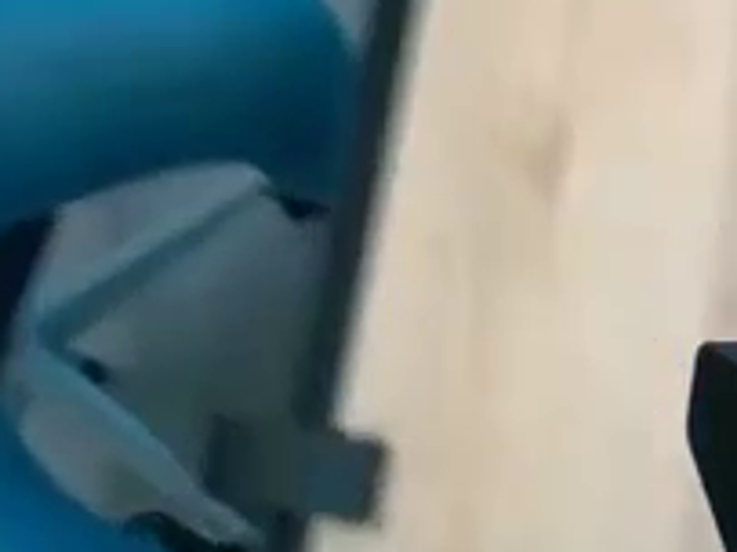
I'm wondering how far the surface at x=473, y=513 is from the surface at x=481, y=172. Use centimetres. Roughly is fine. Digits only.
10
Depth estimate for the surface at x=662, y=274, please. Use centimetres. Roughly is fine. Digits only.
33
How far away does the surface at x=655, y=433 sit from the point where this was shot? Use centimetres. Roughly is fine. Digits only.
32
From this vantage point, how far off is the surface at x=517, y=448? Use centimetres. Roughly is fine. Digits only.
34
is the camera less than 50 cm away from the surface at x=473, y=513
yes
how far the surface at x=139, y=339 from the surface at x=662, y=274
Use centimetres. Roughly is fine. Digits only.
110
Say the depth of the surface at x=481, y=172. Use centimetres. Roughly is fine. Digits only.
37
